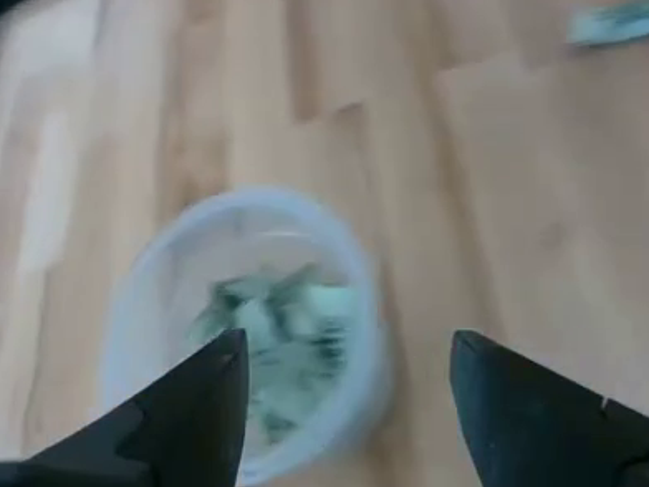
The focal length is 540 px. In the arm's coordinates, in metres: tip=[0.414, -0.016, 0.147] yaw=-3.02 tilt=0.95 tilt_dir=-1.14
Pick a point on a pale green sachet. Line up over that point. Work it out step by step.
Pale green sachet: at (605, 25)
Where the gripper would land: (457, 463)
Error right in the picture ≈ 0.101 m
Error up in the picture ≈ 0.188 m
Picture right, in the arm's axes = (cos(yaw), sin(yaw)) = (cos(-3.02), sin(-3.02)) = (-0.993, -0.121)
Picture up, in the arm's axes = (-sin(yaw), cos(yaw)) = (0.121, -0.993)
Move = error right × picture right + error up × picture up = 0.101 × (-0.993, -0.121) + 0.188 × (0.121, -0.993) = (-0.078, -0.199) m
New position = tip + move = (0.414, -0.016) + (-0.078, -0.199) = (0.336, -0.215) m
Distance to move = √((-0.078)² + (-0.199)²) = 0.214 m
Lined up before the move (within 0.02 m)? 0.214 ≥ 0.02, so no
